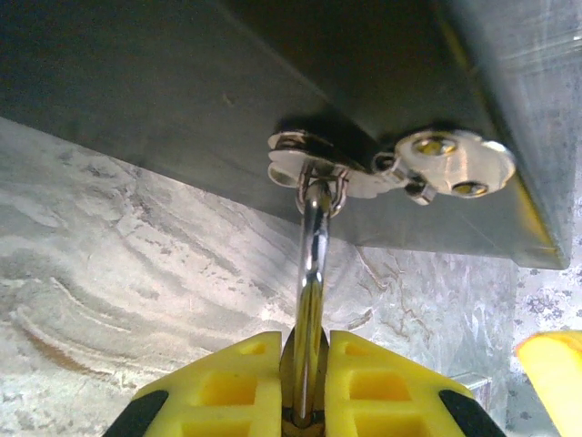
Looking at this photo, what's the depth of the spot at (214, 225)? Answer: around 4.4 in
Does this frame include the hasp? Reply YES or NO. Answer: YES
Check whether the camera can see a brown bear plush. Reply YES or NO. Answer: NO
Need depth of the spot at (237, 361) from the camera. Answer: around 2.9 in
